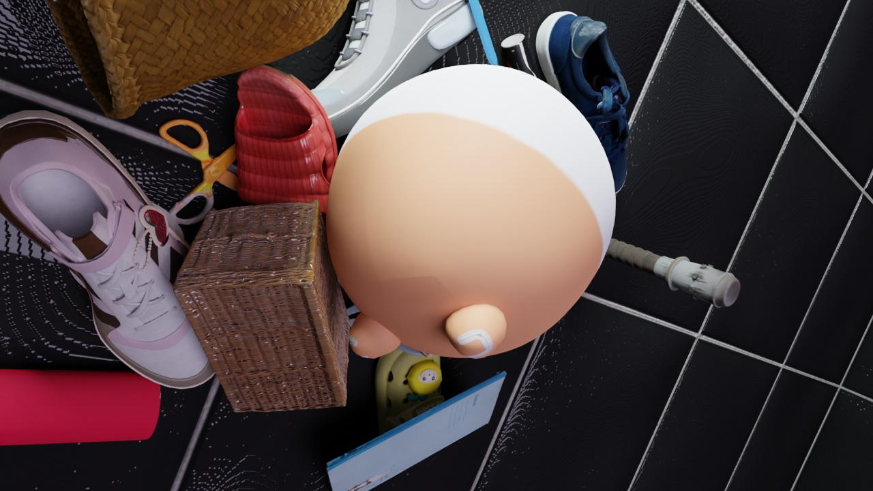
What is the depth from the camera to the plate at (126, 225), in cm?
59.3
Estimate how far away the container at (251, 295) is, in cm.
59.8
